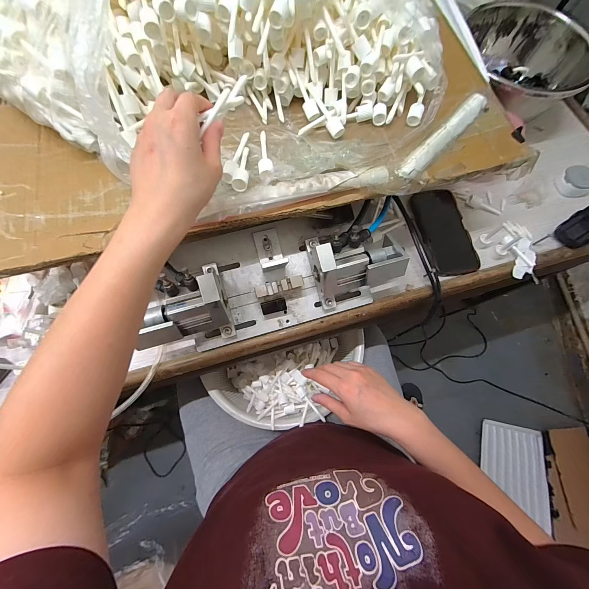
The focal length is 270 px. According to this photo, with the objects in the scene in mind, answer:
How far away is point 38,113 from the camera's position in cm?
32.0

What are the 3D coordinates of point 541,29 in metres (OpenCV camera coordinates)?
(0.468, -0.503, 0.516)

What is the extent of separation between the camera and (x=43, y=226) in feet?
1.062

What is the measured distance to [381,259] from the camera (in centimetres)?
38.9

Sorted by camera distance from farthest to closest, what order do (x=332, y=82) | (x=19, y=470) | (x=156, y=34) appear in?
(x=332, y=82)
(x=156, y=34)
(x=19, y=470)

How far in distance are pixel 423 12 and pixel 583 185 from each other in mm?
453

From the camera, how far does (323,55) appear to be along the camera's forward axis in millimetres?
354

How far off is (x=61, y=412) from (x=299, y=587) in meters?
0.198

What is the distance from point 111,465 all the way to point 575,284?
6.550 ft

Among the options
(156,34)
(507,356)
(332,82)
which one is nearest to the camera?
(156,34)

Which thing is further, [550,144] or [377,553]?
[550,144]

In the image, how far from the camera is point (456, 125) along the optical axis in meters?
0.360

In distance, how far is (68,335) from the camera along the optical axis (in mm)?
193

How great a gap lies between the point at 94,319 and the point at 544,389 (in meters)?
1.536

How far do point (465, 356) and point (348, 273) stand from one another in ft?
3.486

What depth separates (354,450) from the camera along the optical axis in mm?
341

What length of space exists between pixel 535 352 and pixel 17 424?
1.672m

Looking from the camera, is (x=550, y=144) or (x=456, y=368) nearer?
(x=550, y=144)

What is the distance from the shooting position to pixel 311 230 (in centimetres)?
42.6

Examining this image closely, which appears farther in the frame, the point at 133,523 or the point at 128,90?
the point at 133,523

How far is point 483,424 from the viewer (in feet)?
3.509

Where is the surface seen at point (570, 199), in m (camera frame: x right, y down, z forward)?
(0.543, -0.187, 0.536)

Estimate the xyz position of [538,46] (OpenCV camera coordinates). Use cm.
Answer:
(47.9, -48.8, 53.5)
